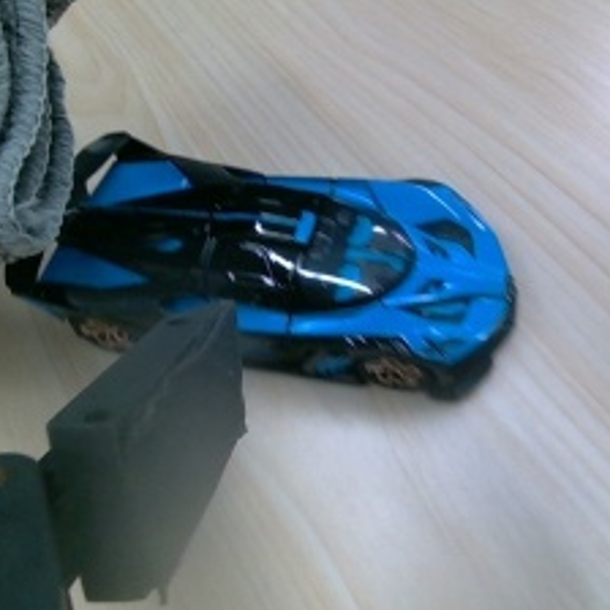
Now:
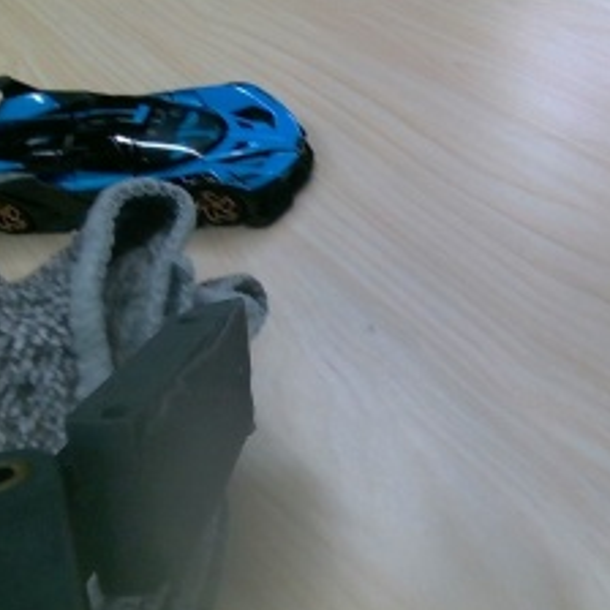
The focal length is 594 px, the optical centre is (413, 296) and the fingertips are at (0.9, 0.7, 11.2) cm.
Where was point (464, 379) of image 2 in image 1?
out of view
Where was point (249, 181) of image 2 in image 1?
[448, 350]
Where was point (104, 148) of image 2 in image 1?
[252, 269]
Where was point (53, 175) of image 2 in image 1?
[179, 301]
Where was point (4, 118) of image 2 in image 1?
[118, 196]
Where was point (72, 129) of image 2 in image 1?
[211, 231]
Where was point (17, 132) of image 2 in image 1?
[135, 221]
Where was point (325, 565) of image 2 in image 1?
out of view
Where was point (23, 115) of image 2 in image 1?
[142, 194]
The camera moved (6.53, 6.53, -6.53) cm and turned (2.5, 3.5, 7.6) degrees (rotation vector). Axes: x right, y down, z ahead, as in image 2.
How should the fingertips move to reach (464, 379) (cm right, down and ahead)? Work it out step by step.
In image 1: out of view, so can't triangulate
Estimated depth ≈ 19.2 cm
Right of the camera = (x - centre x) × depth / focal length = (464 - 413) × 19.2 / 594 = 1.6 cm
Down from the camera = (y - centre y) × depth / focal length = (379 - 296) × 19.2 / 594 = 2.7 cm
From the fingertips = (right, down, depth) - fingertips = (1.6, 2.7, 19.2) - (0.9, 0.7, 11.2) = (0.7, 2.0, 8.0) cm
Between the fingers? no
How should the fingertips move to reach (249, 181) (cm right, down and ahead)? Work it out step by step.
In image 1: (448, 350)
Lens distortion: small
With the camera's turn undone = (448, 350) rotated by (-2.5, -3.5, -7.6) degrees = (420, 373)
Disparity in y = 373 - 181 = 192 px
Pixels from centre = 373 - 296 = 77 px
Depth = (focal length × move down - pixels from centre × move ahead) / disparity = (594 × 6.53 - 77 × (-6.53)) / 192 = (3878.82 - (-502.81)) / 192 = 4381.63 / 192 = 22.8 cm
Right of the camera = (x - centre x) × depth / focal length = (249 - 413) × 22.8 / 594 = -6.3 cm
Down from the camera = (y - centre y) × depth / focal length = (181 - 296) × 22.8 / 594 = -4.4 cm
From the fingertips = (right, down, depth) - fingertips = (-6.3, -4.4, 22.8) - (0.9, 0.7, 11.2) = (-7.2, -5.1, 11.6) cm
Between the fingers? no
